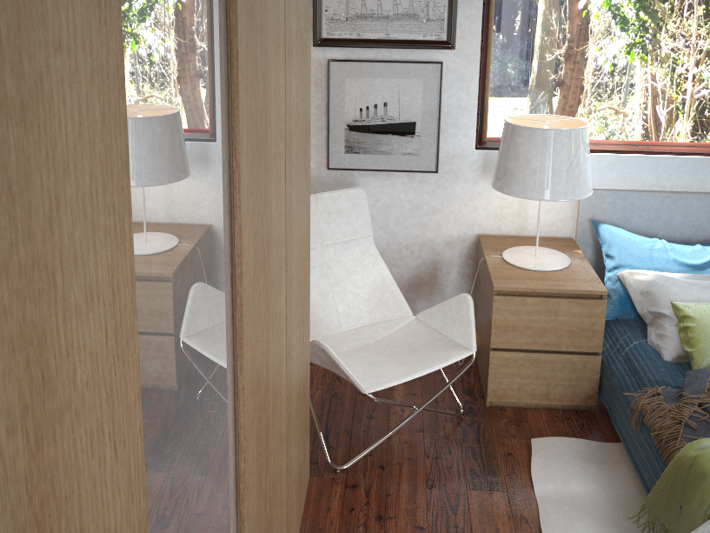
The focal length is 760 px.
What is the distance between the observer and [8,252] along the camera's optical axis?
45cm

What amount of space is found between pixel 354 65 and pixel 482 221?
93cm

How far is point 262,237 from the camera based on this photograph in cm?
131

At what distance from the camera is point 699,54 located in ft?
10.8

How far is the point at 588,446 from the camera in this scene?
286 cm

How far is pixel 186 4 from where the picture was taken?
818mm

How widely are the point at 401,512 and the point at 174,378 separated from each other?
6.00 feet

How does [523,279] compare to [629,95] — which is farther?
[629,95]

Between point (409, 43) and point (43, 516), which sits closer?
point (43, 516)

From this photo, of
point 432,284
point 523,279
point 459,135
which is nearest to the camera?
point 523,279

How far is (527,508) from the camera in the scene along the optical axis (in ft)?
8.47

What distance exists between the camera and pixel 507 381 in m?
3.07

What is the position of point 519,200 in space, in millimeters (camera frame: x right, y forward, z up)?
(748, 3452, 302)

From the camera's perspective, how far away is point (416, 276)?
11.9ft

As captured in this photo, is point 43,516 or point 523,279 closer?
point 43,516

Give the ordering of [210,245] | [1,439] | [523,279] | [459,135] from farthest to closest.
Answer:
[459,135]
[523,279]
[210,245]
[1,439]

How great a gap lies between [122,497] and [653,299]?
2720 mm

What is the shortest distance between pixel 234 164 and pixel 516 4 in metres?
2.56

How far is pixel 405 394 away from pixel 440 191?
0.91 meters

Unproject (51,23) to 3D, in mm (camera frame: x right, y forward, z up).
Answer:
(-198, 477, 158)

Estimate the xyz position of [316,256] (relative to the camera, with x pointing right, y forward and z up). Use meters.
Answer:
(-0.15, 3.07, 0.04)

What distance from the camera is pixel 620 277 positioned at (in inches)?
124

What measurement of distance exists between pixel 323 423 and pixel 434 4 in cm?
176
